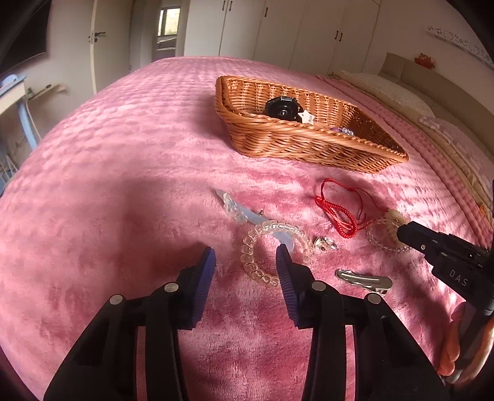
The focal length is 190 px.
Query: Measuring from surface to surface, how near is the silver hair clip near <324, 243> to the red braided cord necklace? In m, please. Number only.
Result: 0.013
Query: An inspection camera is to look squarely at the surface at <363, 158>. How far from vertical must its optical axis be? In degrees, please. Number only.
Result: 56
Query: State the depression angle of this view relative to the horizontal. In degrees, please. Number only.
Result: 47
